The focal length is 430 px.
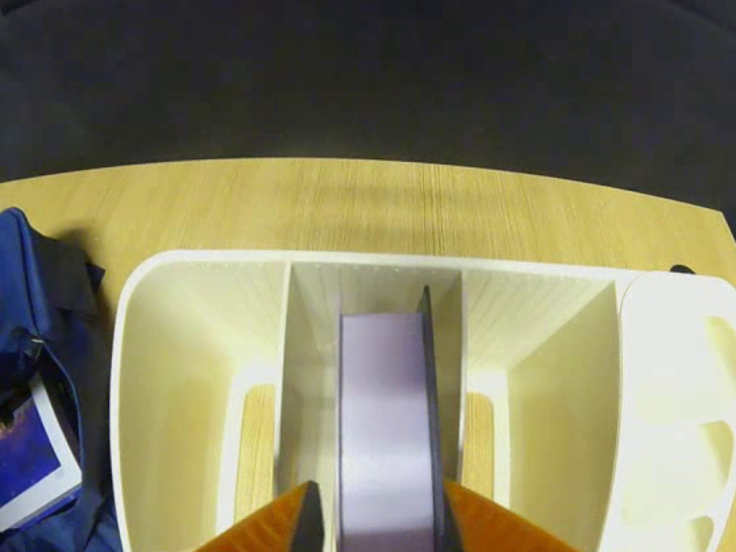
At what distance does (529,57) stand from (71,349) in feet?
1.439

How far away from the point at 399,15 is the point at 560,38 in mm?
116

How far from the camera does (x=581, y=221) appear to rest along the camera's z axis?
0.415m

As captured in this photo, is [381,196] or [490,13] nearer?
[490,13]

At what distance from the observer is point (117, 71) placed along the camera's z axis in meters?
0.288

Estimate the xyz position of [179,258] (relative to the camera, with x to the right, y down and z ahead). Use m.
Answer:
(-0.087, -0.010, 0.182)

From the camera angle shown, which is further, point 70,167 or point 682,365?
point 70,167

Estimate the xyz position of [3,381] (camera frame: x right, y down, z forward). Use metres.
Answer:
(-0.313, 0.092, 0.247)

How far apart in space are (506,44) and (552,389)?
0.277m

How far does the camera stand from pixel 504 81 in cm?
29.7

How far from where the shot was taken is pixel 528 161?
0.414m

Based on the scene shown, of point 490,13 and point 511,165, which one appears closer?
point 490,13

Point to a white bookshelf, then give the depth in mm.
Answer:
(174, 381), 238 mm

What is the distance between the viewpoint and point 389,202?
1.392ft

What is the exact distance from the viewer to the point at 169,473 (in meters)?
0.214

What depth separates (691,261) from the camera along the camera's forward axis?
39.4cm

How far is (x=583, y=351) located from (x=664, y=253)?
302 mm

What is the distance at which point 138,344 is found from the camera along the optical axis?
7.72 inches
